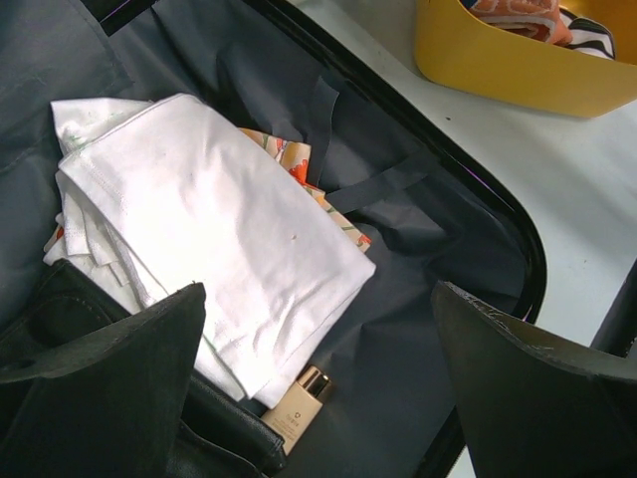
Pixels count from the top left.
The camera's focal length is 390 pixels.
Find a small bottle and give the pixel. column 297, row 406
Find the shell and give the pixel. not in frame
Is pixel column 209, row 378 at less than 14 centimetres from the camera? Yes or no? no
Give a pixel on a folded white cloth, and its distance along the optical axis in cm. column 220, row 220, 33.5 centimetres
